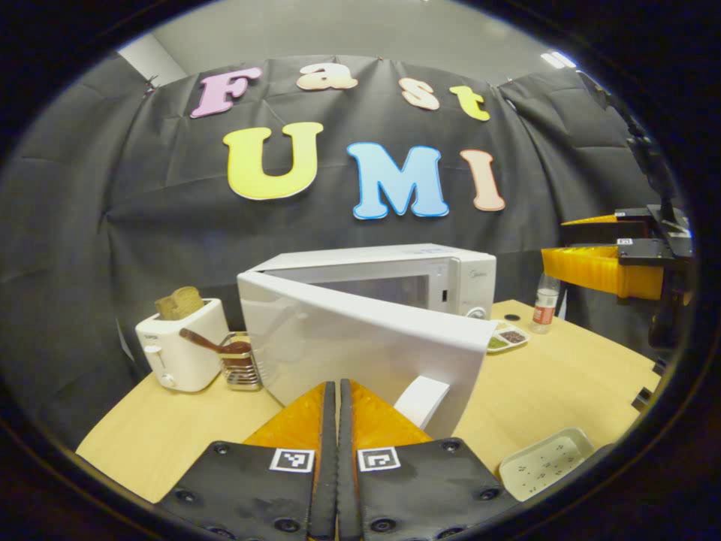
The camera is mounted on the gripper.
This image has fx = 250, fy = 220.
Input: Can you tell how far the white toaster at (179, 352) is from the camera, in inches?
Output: Approximately 13.2 in.
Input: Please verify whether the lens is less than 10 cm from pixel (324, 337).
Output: Nope.
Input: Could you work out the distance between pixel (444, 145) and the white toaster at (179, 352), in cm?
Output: Approximately 115.2 cm.
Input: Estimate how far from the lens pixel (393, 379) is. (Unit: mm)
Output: Approximately 149 mm.
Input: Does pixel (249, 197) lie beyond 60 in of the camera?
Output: Nope.
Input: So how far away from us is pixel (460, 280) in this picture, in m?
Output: Approximately 0.397 m.
